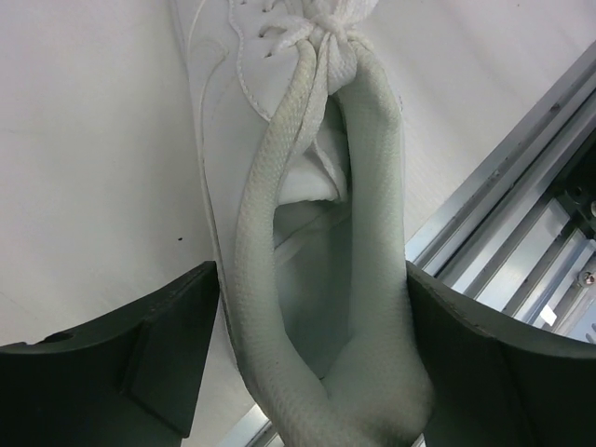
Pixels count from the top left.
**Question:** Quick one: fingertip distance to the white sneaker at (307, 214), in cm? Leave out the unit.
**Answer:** 5.4

